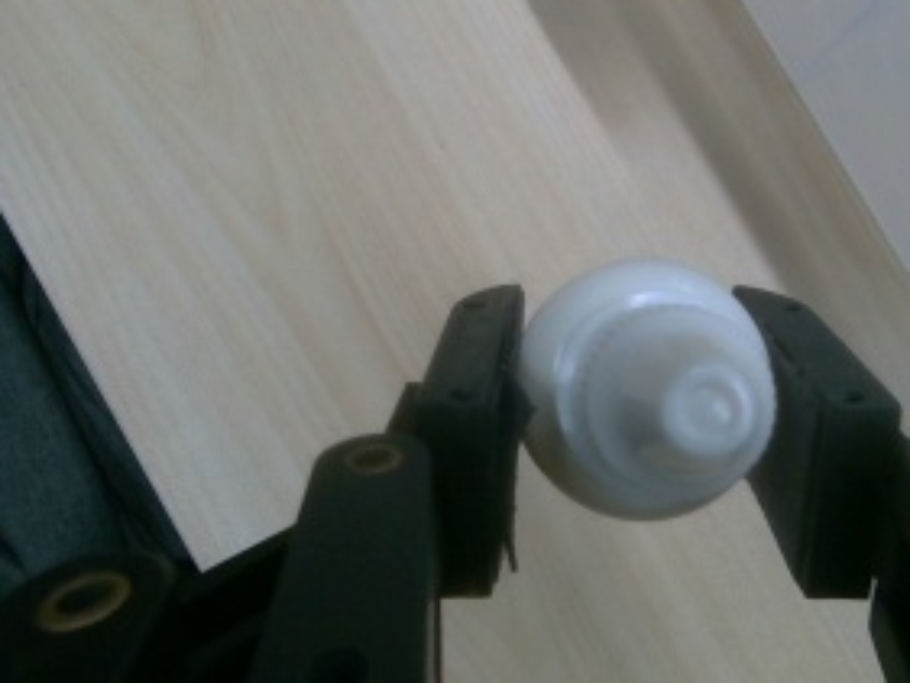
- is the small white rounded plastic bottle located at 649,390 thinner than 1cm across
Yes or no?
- No.
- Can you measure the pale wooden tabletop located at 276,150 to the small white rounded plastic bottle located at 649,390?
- 15.8cm.
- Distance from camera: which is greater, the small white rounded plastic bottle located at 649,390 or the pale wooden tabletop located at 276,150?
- The pale wooden tabletop.
